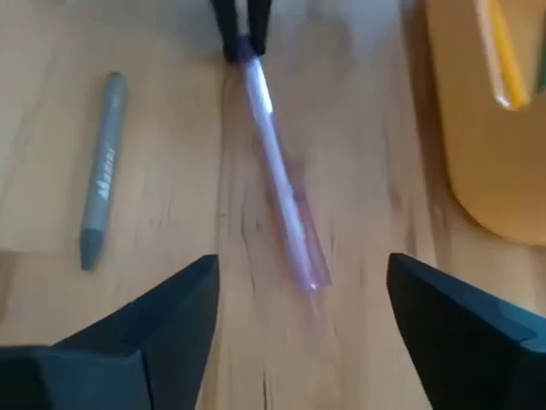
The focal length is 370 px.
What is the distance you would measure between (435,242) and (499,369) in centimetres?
10.4

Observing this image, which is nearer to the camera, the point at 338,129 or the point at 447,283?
the point at 447,283

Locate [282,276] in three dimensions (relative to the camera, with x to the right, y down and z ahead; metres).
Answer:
(0.004, 0.028, 0.144)

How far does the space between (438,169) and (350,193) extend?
0.156 feet

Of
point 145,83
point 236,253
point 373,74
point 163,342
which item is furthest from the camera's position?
point 373,74

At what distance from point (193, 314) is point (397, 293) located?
0.177 feet

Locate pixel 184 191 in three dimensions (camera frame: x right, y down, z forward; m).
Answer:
(-0.036, -0.005, 0.152)

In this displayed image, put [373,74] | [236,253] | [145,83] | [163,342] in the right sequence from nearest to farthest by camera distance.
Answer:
[163,342], [236,253], [145,83], [373,74]

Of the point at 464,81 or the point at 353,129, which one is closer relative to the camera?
the point at 464,81

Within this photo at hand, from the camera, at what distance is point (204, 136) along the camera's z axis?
164 millimetres

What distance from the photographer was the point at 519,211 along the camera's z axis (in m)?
0.14

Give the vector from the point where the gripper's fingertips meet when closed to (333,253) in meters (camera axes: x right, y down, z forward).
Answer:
(0.014, 0.001, 0.042)

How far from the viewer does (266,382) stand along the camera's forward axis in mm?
128

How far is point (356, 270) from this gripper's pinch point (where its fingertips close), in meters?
0.05

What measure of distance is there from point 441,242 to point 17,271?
16.8 cm

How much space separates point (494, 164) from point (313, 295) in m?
0.09

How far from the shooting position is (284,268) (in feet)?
0.48

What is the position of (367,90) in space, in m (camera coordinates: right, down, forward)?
(0.049, -0.059, 0.189)

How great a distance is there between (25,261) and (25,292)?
0.45 inches

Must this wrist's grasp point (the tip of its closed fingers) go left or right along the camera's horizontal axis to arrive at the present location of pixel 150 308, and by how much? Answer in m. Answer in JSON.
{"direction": "left", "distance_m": 0.034}

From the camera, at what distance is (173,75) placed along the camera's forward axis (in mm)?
176

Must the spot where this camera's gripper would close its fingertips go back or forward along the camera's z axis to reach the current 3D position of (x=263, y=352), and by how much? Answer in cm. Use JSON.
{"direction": "forward", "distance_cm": 2.2}

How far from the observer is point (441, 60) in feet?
0.60

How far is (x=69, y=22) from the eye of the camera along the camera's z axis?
180 mm

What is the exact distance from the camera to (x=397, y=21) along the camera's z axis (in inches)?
8.44

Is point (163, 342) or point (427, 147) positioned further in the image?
point (427, 147)

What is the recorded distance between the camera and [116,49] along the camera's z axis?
0.18 meters
